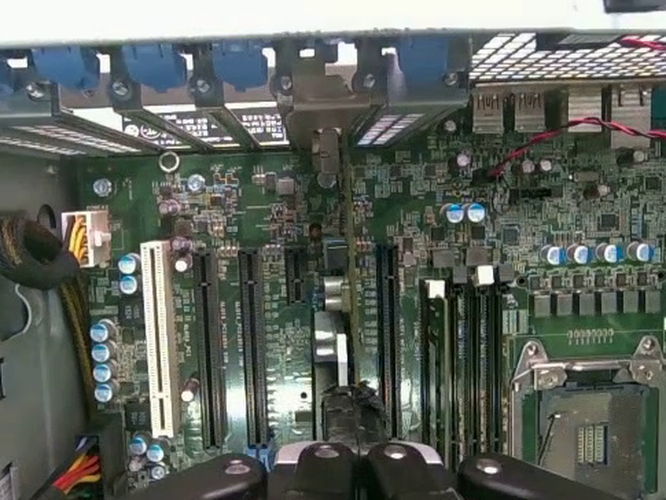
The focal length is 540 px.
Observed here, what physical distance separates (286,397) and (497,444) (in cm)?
10.2

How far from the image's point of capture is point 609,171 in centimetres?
24.7

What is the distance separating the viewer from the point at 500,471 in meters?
0.102

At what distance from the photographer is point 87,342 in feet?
0.792

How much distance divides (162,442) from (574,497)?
199mm

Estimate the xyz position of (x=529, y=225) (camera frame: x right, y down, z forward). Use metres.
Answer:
(0.090, -0.011, 0.248)

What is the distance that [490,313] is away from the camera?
0.245 meters

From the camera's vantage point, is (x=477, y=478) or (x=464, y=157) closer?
(x=477, y=478)

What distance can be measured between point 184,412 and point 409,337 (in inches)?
4.26

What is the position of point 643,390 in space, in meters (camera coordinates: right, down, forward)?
(0.145, 0.066, 0.254)

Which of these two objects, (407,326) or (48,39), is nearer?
(48,39)

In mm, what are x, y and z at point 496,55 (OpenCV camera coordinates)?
(51, -60, 167)

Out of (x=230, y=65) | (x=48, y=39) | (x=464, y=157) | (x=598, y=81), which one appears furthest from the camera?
(x=464, y=157)

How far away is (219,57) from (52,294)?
0.157 m

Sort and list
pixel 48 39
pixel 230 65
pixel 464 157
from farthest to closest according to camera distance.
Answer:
pixel 464 157
pixel 230 65
pixel 48 39

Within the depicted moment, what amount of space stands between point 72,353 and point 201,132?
0.126 metres

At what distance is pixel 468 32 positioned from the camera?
94mm

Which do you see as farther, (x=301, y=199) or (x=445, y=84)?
(x=301, y=199)

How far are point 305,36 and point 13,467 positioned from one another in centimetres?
18.9

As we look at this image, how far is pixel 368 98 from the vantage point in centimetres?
13.4

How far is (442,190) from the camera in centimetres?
24.5

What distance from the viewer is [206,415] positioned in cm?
24.6

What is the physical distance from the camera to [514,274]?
232 mm
